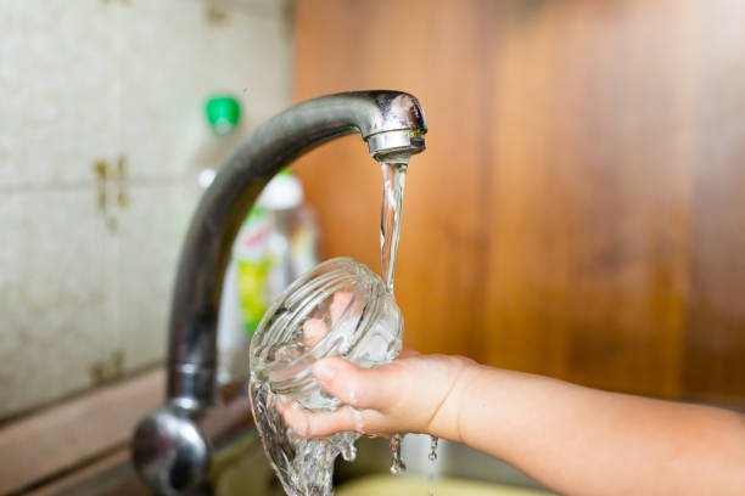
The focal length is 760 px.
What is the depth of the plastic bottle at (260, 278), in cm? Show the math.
Edge pixels: (313, 212), (219, 373)
Real span ≈ 23.8 cm
Apparent span = √((313 − 219)² + (373 − 212)²) = 186 px
Distance from the camera = focal length × real span / apparent span = 760 × 23.8 / 186 = 97.2 cm
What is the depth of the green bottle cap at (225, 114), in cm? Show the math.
Edge pixels: (222, 94), (222, 134)
Real span ≈ 4.8 cm
Apparent span = 134 − 94 = 40 px
Distance from the camera = focal length × real span / apparent span = 760 × 4.8 / 40 = 91.2 cm
